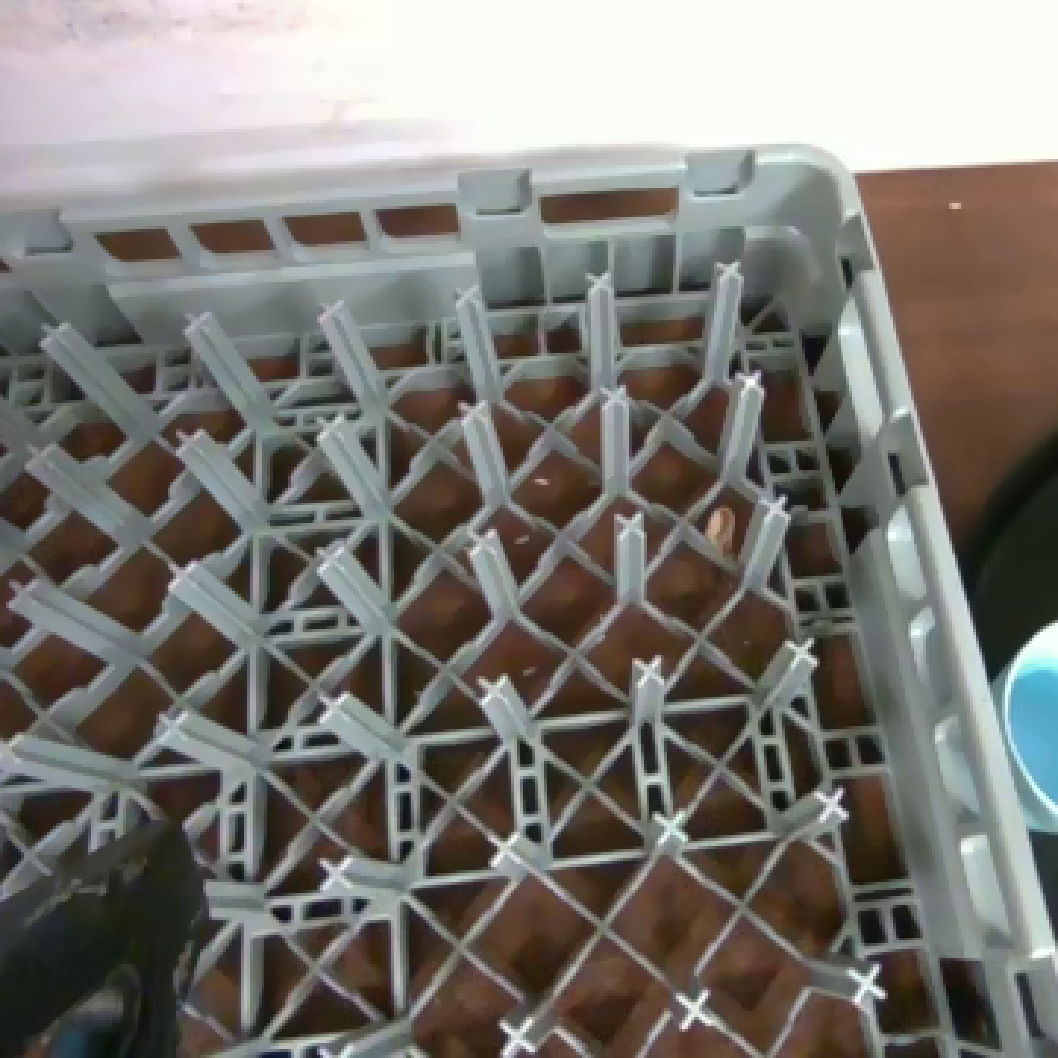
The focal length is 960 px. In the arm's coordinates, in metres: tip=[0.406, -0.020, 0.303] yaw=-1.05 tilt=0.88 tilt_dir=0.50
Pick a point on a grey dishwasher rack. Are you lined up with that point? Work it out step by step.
Grey dishwasher rack: pixel (609, 589)
Spot straight below the gripper: (644, 932)
Error right in the image ≈ -0.017 m
Error up in the image ≈ 0.140 m
Image right, in the arm's axes = (cos(yaw), sin(yaw)) = (cos(-1.05), sin(-1.05)) = (0.498, -0.867)
Image up, in the arm's axes = (-sin(yaw), cos(yaw)) = (0.867, 0.498)
Move = error right × image right + error up × image up = -0.017 × (0.498, -0.867) + 0.140 × (0.867, 0.498) = (0.113, 0.084) m
Goal = tip + move = (0.406, -0.020) + (0.113, 0.084) = (0.519, 0.064) m
Length of the move = √(0.113² + 0.084²) = 0.141 m
Lined up (within 0.02 m)? 0.141 ≥ 0.02, so no
